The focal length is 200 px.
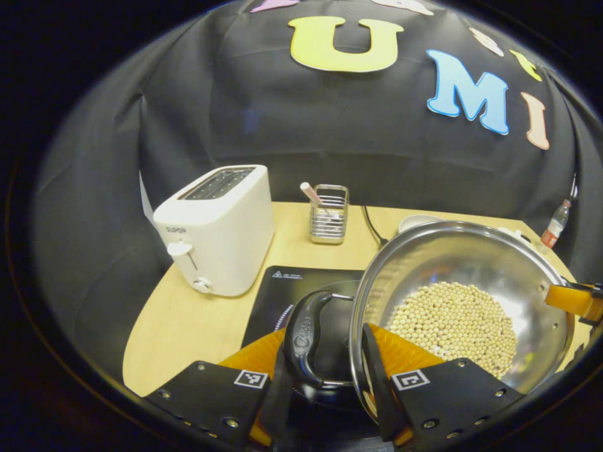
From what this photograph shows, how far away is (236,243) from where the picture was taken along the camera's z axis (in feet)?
0.859

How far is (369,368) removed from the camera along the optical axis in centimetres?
7.6

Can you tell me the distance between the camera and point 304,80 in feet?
1.316

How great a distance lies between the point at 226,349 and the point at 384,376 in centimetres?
24.0

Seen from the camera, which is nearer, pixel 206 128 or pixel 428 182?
pixel 206 128

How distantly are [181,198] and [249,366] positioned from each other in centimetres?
26.7

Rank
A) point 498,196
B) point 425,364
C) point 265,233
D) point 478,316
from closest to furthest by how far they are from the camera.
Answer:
point 425,364
point 478,316
point 265,233
point 498,196

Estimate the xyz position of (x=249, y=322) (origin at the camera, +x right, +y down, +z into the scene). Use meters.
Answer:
(-0.068, 0.131, 0.213)

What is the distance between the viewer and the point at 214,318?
26.0 centimetres

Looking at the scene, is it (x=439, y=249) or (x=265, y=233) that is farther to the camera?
(x=265, y=233)

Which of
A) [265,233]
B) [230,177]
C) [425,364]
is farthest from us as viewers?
[265,233]

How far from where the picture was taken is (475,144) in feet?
1.397

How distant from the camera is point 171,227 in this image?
0.697 feet

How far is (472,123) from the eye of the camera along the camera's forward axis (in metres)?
0.383

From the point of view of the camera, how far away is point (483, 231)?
0.174 m

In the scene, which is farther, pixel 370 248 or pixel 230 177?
pixel 370 248

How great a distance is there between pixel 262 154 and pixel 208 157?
17.8cm

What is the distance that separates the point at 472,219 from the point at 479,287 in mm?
508

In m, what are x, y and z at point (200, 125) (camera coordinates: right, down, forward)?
(-0.322, -0.341, 0.485)

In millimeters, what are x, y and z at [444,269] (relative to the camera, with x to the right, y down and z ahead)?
(177, 63, 200)

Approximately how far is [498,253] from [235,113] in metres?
0.679

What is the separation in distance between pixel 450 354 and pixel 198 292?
0.377 m

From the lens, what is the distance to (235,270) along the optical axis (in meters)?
0.270
